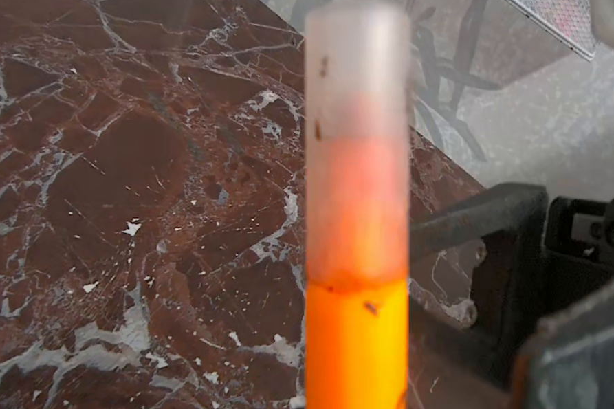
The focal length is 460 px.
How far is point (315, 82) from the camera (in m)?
0.061
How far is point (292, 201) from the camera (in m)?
0.413
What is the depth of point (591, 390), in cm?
6.6
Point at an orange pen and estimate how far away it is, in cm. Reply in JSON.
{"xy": [356, 389], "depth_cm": 6.2}
